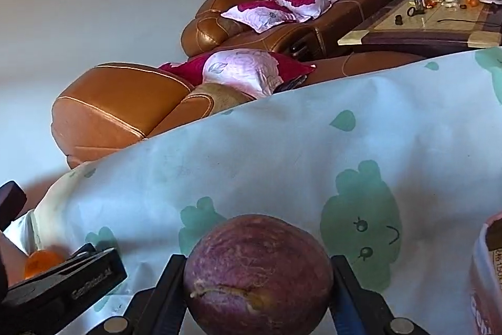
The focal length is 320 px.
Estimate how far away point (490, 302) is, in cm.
8.2
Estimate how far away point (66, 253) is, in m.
0.240
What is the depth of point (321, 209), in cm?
16.9
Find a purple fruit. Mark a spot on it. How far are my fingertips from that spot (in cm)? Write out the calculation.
Where the fingertips would meet: pixel (258, 268), depth ≈ 12.9 cm
Purple fruit: pixel (257, 282), depth ≈ 8.9 cm
Forward = object depth − fingertip depth = 8.9 − 12.9 = -4.0 cm
Right of the fingertips ≈ -0.1 cm
Down from the fingertips ≈ -0.7 cm
Total distance = √(forward² + right² + down²) = √((-4.0)² + (-0.1)² + (-0.7)²) = 4.1 cm
